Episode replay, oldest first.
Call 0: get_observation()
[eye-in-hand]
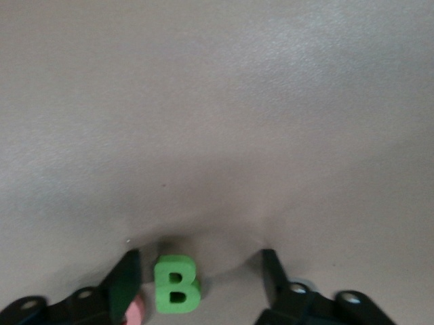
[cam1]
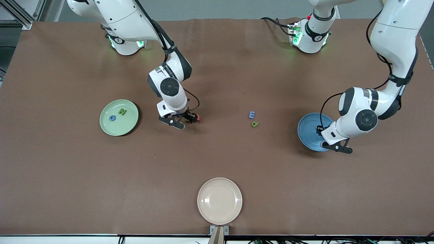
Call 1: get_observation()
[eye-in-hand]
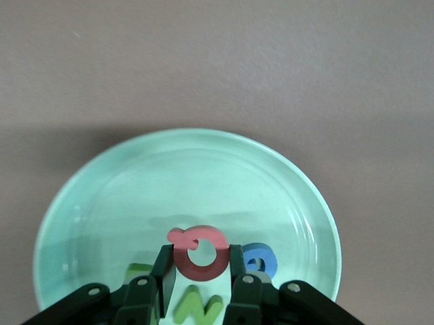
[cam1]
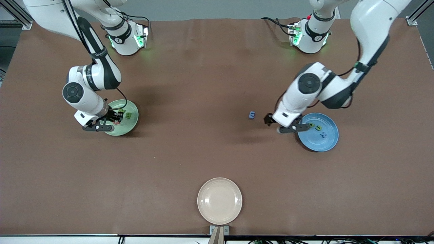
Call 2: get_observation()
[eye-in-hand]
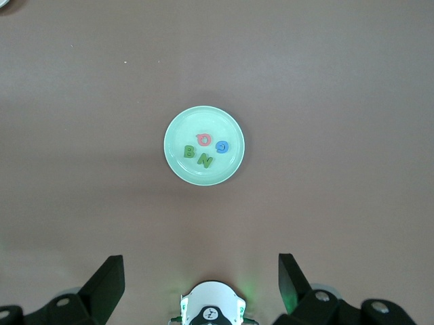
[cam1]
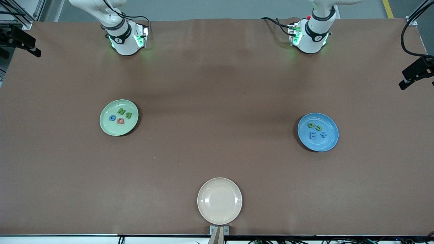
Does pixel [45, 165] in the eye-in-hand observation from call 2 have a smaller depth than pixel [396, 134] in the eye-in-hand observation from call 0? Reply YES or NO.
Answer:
NO
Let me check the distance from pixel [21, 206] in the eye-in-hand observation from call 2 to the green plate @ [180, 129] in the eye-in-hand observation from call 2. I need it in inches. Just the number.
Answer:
19.8
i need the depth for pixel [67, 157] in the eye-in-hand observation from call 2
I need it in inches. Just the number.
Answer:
27.1
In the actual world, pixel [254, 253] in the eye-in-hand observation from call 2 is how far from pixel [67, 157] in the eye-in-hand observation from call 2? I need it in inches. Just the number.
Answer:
22.3
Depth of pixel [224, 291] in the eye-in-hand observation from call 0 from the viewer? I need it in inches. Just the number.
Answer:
6.0
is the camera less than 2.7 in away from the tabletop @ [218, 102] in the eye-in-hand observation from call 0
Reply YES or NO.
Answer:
NO
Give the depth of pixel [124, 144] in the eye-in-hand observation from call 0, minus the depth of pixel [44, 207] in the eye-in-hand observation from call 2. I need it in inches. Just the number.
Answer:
-23.0
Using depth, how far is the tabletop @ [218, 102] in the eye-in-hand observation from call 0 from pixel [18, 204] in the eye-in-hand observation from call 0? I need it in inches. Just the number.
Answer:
4.9
